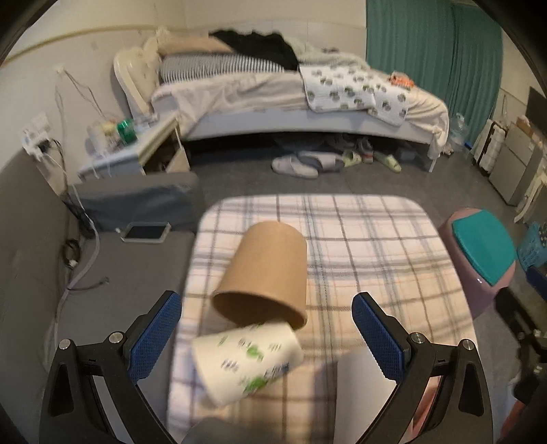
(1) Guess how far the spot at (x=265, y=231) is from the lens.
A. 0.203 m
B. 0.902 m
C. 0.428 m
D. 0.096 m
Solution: A.
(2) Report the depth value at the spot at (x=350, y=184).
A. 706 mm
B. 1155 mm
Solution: B.
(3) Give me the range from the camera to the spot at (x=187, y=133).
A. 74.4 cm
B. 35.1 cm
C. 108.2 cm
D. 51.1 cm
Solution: C.
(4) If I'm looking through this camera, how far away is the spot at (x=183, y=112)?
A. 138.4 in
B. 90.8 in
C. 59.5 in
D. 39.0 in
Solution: D.
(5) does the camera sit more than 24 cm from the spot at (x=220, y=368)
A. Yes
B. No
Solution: B.
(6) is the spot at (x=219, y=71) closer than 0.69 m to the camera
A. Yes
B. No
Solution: B.
